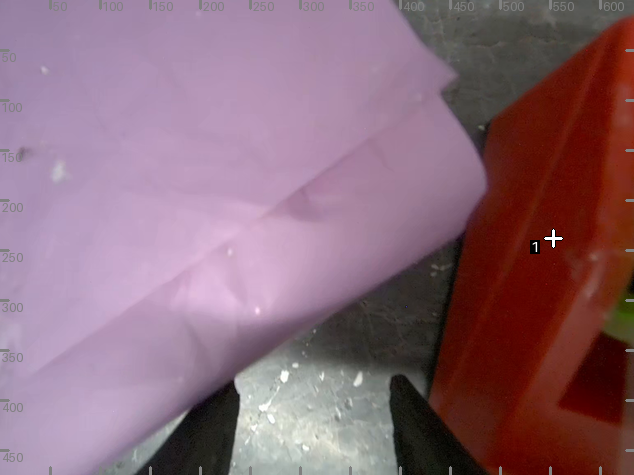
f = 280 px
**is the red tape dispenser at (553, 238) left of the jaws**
No.

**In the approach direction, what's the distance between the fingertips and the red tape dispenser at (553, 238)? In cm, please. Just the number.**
0.8

